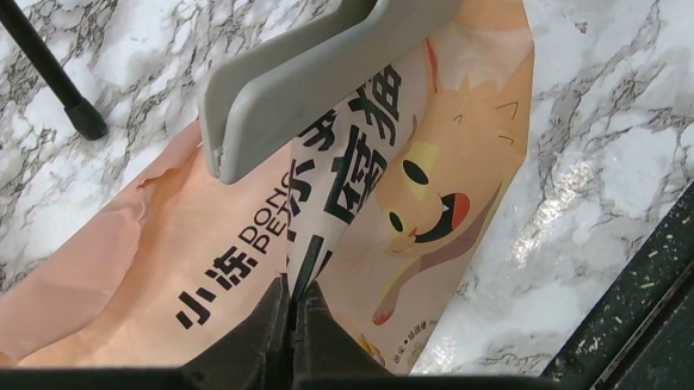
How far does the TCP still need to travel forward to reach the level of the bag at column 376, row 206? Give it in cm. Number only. 3.7
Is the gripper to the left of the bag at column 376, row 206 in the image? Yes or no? Yes
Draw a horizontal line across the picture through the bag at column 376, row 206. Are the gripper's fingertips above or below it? Below
